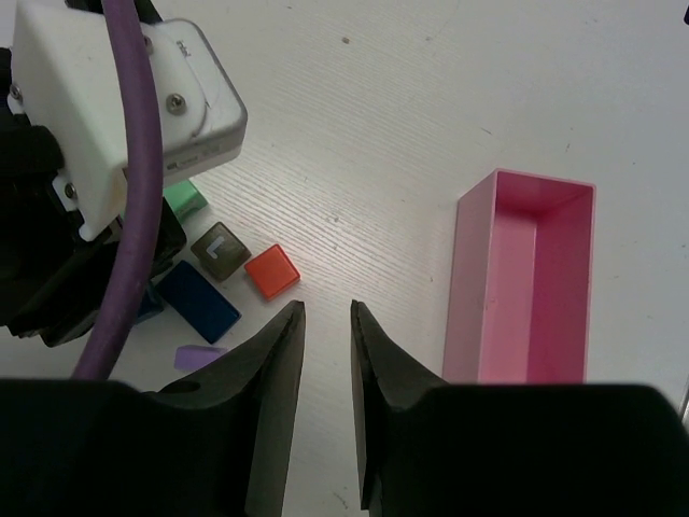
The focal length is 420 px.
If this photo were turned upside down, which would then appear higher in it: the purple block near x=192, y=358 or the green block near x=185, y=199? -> the purple block
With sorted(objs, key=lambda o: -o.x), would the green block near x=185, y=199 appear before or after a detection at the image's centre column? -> after
